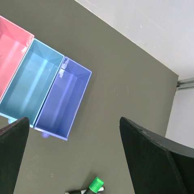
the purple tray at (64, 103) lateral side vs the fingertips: Left
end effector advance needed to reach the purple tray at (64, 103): 174 millimeters
